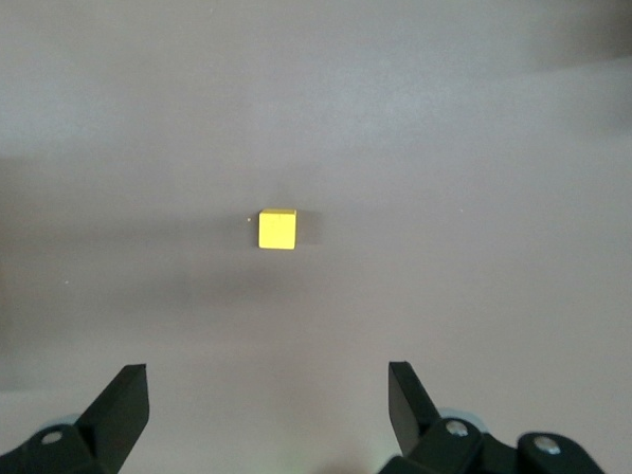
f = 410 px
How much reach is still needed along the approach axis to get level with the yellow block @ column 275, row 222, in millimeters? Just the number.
404
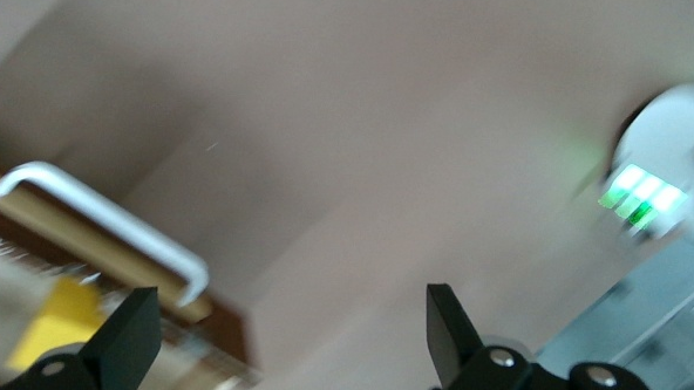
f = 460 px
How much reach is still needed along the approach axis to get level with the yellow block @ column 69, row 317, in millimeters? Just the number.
158
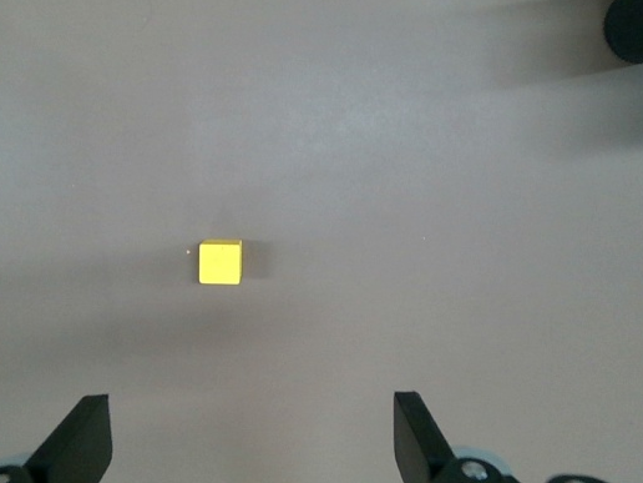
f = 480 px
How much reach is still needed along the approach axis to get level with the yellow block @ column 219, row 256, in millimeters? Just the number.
427
